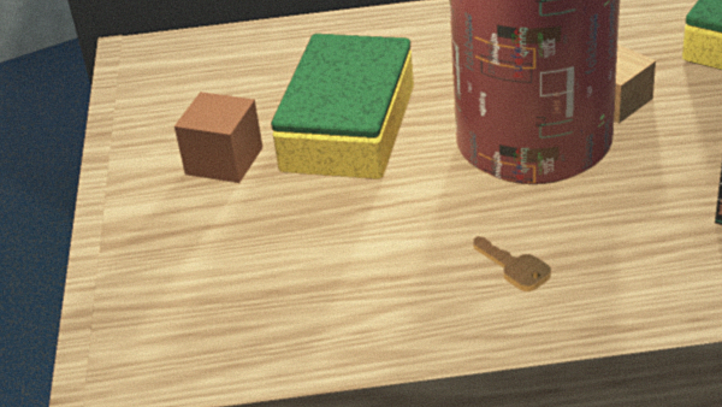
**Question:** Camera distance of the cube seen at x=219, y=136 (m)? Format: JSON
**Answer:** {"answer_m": 0.649}

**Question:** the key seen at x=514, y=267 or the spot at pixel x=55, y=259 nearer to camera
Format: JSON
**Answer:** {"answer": "key seen at x=514, y=267"}

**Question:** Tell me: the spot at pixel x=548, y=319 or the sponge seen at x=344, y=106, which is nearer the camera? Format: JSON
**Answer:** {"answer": "spot at pixel x=548, y=319"}

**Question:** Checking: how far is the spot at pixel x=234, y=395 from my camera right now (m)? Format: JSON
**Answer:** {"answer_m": 0.550}

